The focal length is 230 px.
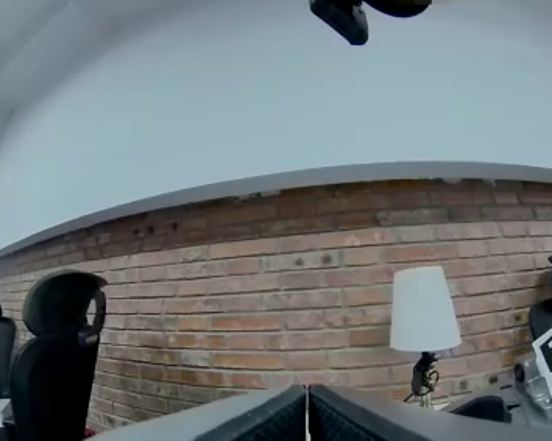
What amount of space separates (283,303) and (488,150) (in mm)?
787

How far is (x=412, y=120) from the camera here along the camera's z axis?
637mm

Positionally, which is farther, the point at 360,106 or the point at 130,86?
the point at 130,86

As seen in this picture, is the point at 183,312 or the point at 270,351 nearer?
the point at 270,351

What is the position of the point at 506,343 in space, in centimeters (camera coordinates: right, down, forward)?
(70.7, 34.6, 45.8)

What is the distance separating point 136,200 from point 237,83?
0.549 m

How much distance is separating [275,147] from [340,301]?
0.494 m

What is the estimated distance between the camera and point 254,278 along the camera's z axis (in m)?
0.731

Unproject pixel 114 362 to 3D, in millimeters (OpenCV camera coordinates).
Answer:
(-679, 535, 764)

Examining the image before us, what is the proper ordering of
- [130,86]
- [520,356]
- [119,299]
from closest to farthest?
[520,356], [119,299], [130,86]

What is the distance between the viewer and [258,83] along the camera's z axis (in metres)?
0.831

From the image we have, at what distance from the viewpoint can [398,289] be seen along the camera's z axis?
0.465 m

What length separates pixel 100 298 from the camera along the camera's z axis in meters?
0.580

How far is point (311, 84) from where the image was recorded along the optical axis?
2.527ft

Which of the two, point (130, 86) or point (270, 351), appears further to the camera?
point (130, 86)

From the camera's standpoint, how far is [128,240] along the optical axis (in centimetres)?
92.8

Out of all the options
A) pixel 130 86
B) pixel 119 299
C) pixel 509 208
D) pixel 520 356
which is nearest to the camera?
pixel 520 356

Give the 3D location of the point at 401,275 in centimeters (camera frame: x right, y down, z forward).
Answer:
(27.7, 11.3, 46.6)

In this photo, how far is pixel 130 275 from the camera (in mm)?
870

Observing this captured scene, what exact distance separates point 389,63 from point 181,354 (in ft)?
4.098

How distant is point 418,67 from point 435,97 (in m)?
0.157

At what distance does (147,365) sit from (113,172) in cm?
75.4

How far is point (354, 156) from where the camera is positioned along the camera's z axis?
634mm
